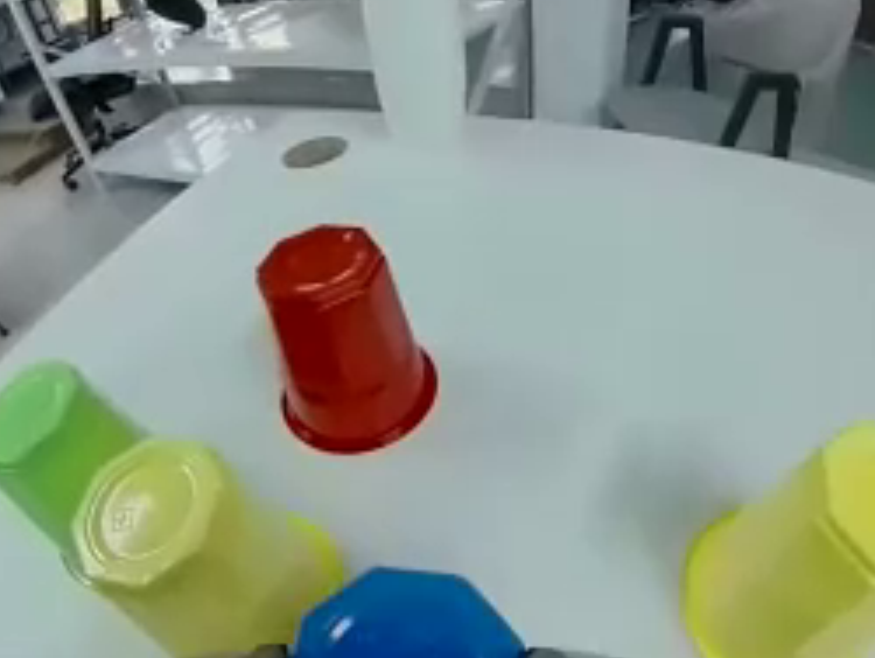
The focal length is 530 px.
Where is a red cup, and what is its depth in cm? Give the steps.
Position in the image: (355, 372)
Edges: (291, 236), (380, 442)
Apparent span = √((380 − 291)² + (442 − 236)²) = 224 px
Actual span ≈ 9.3 cm
Distance from the camera = focal length × actual span / apparent span = 530 × 9.3 / 224 = 22.0 cm
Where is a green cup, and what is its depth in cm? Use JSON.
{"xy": [43, 435], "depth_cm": 15.3}
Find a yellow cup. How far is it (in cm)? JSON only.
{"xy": [215, 572], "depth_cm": 13.3}
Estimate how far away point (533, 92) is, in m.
1.470
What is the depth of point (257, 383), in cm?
26.6
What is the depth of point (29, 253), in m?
2.122
